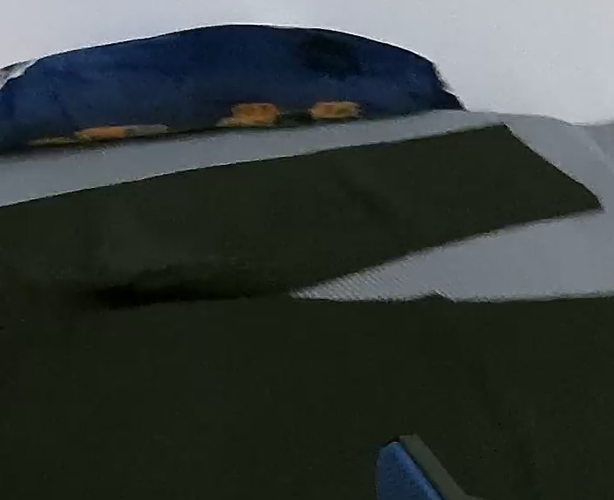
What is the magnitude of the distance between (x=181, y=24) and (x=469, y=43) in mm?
395

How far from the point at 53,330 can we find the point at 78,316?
0.023 meters

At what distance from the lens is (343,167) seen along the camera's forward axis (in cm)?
60.9

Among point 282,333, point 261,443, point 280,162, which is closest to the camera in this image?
point 261,443

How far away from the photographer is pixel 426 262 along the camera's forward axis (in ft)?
1.579

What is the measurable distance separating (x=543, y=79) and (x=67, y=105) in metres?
0.666

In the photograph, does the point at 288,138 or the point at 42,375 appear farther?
the point at 288,138

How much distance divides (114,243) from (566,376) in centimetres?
40.0

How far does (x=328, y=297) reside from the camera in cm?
43.7

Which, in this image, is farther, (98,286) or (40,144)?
(40,144)

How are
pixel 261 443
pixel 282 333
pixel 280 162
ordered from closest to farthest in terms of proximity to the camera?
pixel 261 443 < pixel 282 333 < pixel 280 162

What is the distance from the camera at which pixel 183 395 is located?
13.36 inches

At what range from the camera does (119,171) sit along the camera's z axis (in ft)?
1.998

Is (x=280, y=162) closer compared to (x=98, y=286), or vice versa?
(x=98, y=286)

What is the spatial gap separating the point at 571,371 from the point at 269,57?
1.589 ft

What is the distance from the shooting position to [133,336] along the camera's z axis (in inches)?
14.77

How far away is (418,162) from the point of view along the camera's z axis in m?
0.628

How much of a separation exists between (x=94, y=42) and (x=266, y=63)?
247 millimetres

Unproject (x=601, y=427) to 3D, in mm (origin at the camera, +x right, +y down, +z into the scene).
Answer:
(219, 117, 334)

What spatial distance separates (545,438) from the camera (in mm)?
327

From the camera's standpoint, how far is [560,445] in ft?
1.060

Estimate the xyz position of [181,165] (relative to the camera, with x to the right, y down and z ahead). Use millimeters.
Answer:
(-144, -99, 617)

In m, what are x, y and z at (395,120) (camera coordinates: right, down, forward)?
(0.122, -0.167, 0.698)
